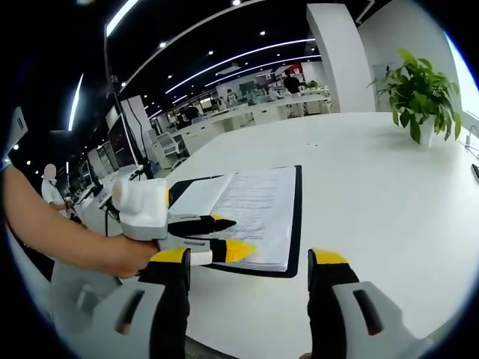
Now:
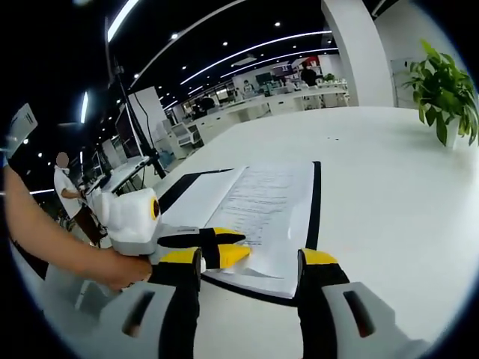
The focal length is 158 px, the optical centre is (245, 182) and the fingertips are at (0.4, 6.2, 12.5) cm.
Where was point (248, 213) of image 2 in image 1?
[241, 210]
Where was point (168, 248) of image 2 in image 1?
[176, 237]
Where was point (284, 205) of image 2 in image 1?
[272, 202]
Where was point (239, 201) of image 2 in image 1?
[232, 201]
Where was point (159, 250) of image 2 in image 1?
[169, 237]
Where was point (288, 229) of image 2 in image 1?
[276, 222]
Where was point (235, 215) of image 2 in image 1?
[229, 212]
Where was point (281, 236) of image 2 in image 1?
[271, 227]
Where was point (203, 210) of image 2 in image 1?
[200, 210]
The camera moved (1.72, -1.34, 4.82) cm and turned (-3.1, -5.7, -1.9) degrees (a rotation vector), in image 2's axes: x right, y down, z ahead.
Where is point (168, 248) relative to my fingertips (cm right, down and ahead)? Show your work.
Match in image 1: (176, 237)
Lens distortion: too large to triangulate
Depth ≈ 17.6 cm
Right of the camera ≈ -10.0 cm
Down from the camera ≈ 8.6 cm
From the fingertips = (right, down, depth) - fingertips = (-10.0, 8.6, 17.6) - (0.4, 6.2, 12.5) = (-10.4, 2.4, 5.1) cm
Is that point where the fingertips would close? no
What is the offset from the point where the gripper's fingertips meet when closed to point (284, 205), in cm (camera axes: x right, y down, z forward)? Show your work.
Match in image 1: (272, 202)
Lens distortion: small
Corrected for the turn = (272, 202) rotated by (3.1, 5.7, 1.9) degrees = (288, 195)
Disparity in y = 195 - 205 = -10 px
Pixels from centre = 195 - 182 = 13 px
Depth = (focal length × move down - pixels from centre × move ahead) / disparity = (158 × (-1.34) - 13 × 4.82) / (-10) = (-211.72 - 62.66) / (-10) = -274.38 / (-10) = 27.4 cm
Right of the camera ≈ 7.0 cm
Down from the camera ≈ 4.0 cm
From the fingertips = (right, down, depth) - fingertips = (7.0, 4.0, 27.4) - (0.4, 6.2, 12.5) = (6.6, -2.2, 14.9) cm
Is that point where the fingertips would close? no
